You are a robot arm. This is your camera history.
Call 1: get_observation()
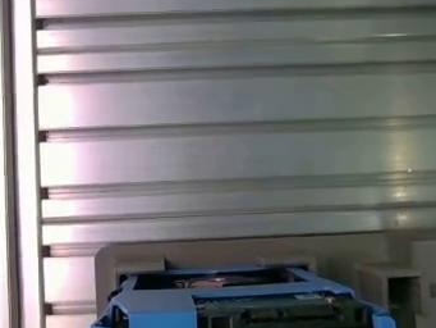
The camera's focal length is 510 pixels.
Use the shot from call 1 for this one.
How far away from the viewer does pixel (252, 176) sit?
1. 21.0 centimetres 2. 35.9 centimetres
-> 2
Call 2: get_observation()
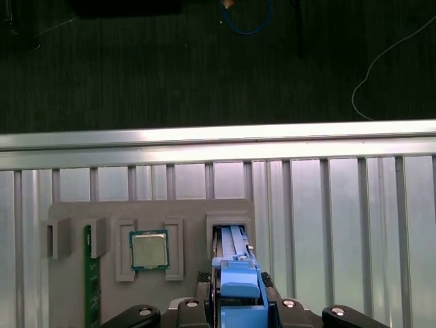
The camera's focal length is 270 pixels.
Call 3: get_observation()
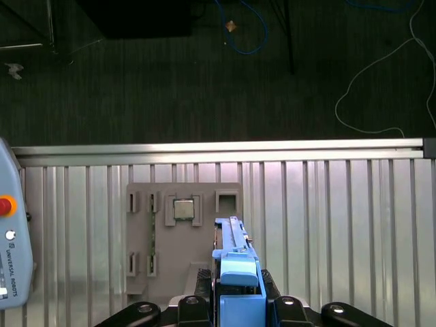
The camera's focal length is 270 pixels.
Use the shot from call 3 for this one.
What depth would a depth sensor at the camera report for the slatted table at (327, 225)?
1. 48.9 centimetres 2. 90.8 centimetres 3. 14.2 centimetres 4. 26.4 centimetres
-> 1
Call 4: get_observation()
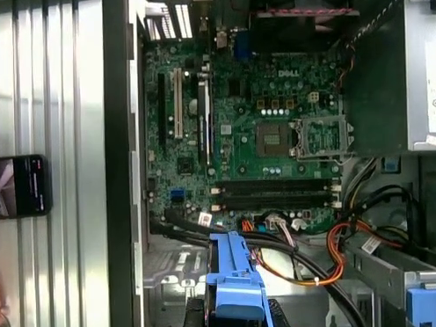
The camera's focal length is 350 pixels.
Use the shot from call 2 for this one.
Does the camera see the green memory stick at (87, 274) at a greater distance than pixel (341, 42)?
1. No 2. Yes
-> 1
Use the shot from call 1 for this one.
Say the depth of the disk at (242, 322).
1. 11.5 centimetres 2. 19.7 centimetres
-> 2
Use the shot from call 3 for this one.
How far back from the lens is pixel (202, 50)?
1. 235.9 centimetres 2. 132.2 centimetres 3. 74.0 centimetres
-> 2
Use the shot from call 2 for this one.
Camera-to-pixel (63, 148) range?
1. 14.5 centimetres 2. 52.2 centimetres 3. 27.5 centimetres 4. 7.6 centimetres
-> 3
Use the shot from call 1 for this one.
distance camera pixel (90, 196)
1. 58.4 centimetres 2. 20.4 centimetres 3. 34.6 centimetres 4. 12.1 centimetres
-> 3
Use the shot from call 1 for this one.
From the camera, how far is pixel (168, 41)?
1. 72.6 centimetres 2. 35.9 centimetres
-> 2
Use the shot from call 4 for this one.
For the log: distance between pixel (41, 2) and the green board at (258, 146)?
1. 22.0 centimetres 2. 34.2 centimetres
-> 2
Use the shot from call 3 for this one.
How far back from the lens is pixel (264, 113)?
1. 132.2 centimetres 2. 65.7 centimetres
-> 1
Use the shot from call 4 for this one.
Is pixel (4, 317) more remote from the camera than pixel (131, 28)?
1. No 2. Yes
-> 2
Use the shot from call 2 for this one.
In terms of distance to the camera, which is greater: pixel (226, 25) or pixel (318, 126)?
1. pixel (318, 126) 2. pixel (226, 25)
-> 2
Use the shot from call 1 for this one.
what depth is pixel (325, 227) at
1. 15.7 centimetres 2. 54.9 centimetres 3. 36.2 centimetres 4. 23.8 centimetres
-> 3
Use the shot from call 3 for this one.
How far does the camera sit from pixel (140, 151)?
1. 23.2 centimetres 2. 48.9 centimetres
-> 2
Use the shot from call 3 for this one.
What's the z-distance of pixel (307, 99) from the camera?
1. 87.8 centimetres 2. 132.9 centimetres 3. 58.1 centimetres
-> 2
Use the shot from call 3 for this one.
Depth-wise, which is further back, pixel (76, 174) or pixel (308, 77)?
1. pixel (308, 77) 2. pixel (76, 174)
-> 1
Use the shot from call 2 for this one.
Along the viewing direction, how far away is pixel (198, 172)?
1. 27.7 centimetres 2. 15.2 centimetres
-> 1
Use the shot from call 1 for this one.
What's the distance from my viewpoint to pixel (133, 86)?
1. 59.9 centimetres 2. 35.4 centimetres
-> 2
